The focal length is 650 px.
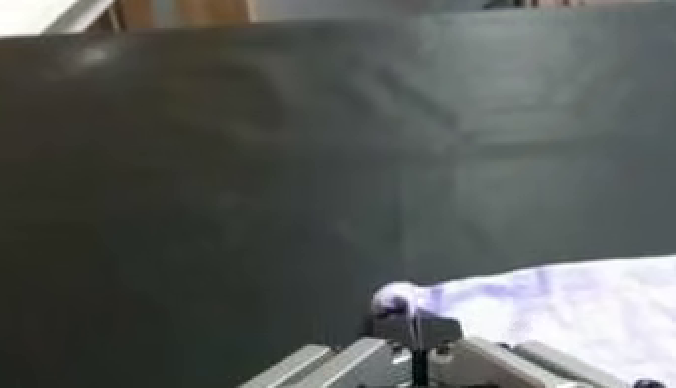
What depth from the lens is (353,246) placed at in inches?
10.64

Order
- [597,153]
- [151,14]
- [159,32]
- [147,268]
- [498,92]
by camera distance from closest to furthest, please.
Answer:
[147,268], [597,153], [498,92], [159,32], [151,14]

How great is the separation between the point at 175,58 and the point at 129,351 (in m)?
0.256

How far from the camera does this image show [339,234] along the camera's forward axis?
10.91 inches

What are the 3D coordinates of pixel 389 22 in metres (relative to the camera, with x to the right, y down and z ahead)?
(0.038, -0.123, 0.464)

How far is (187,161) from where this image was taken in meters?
0.336

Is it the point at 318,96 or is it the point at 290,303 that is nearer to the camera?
the point at 290,303

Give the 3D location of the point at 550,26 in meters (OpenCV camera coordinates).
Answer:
(0.146, -0.115, 0.435)

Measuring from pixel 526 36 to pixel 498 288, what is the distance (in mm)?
231

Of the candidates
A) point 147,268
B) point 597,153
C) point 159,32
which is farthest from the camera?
point 159,32

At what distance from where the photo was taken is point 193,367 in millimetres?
228

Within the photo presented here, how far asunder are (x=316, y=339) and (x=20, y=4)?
0.505 m

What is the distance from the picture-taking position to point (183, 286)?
0.262 m

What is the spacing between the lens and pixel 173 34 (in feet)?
1.577

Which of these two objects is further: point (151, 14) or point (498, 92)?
point (151, 14)

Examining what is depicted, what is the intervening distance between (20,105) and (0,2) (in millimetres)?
254

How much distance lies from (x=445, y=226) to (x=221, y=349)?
0.341 ft

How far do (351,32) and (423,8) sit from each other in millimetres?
2495

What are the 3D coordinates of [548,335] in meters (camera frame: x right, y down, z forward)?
(0.080, 0.054, 0.244)

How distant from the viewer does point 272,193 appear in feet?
1.005

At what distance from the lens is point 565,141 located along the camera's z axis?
319 mm

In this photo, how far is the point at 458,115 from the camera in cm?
34.8
